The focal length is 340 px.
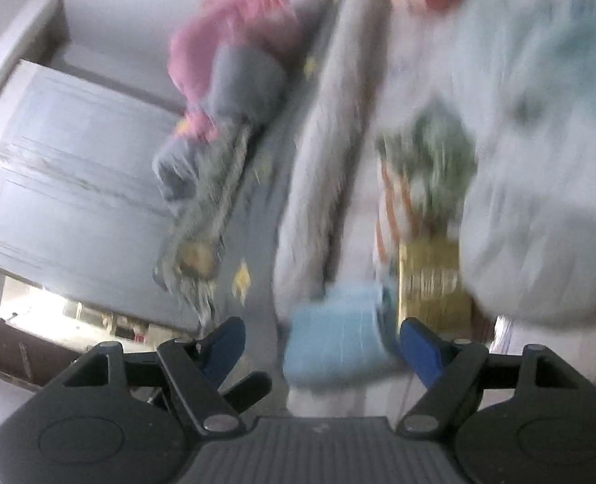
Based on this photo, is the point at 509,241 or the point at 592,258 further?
the point at 509,241

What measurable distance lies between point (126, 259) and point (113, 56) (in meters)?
2.187

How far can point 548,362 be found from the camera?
0.214ft

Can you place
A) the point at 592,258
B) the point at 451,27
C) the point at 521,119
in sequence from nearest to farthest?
1. the point at 592,258
2. the point at 521,119
3. the point at 451,27

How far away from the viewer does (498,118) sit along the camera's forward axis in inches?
5.40

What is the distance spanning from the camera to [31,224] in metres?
2.061

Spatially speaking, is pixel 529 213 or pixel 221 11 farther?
pixel 221 11

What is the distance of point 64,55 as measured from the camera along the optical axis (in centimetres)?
255.2

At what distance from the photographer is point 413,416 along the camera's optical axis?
59 mm

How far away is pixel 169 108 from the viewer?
2.819 m

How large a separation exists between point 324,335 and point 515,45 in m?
0.279

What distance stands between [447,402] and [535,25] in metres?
0.183

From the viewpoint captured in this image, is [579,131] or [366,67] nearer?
[579,131]

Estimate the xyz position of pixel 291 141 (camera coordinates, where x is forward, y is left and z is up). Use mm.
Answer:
(518, 12, 158)

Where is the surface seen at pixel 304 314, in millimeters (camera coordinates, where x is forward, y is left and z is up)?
(356, -7, -76)

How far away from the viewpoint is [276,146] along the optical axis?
586 millimetres

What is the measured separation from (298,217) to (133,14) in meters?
3.269

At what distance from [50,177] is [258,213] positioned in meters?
2.585

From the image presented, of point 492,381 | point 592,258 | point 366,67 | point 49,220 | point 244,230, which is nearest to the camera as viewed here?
point 492,381

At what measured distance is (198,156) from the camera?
40.70 inches

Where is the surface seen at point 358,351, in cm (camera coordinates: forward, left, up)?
(26.7, -4.9, -9.0)

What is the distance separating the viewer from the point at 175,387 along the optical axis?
0.069 m

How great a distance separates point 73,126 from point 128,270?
1329 mm
